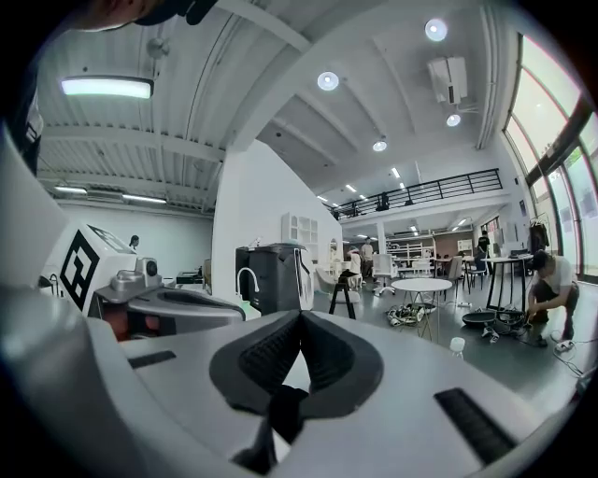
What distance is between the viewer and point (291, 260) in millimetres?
1467

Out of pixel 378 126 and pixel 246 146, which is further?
pixel 378 126

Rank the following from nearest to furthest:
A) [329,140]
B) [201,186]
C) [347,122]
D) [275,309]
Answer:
[275,309], [201,186], [347,122], [329,140]

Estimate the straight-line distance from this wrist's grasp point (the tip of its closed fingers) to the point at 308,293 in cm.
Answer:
161.9

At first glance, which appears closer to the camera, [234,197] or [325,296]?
[234,197]

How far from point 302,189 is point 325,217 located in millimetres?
1051

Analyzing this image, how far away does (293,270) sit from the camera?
1480 mm

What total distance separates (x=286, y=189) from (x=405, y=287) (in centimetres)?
290.4

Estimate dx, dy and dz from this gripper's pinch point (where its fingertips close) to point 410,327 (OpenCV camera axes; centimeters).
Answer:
(126.3, 93.0, 113.4)

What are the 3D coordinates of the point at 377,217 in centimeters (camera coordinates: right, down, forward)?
(281.5, -88.2, 481.1)

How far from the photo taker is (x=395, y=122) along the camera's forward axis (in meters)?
3.061

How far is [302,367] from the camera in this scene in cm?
43.2

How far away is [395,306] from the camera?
1752mm

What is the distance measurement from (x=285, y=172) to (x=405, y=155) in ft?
13.872

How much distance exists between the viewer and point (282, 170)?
3.092m

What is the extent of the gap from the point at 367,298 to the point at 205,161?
4016mm

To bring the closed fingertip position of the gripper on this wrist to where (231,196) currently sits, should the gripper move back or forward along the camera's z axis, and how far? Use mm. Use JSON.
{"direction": "forward", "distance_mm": 1381}

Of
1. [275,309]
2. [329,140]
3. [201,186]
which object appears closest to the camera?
[275,309]

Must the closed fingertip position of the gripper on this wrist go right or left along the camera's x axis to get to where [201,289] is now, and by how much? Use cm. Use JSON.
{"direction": "left", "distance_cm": 124.5}

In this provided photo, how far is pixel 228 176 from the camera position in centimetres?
147.3

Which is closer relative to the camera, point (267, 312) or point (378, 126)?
point (267, 312)

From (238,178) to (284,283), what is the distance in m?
1.335

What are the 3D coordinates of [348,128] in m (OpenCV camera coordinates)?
(1.539, -3.683, 3.737)

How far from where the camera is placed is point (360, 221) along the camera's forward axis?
208.95 inches

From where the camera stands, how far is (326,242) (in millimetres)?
3834

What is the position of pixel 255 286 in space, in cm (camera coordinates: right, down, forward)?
(-32.6, 31.6, 95.9)

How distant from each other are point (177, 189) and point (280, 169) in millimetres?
2509
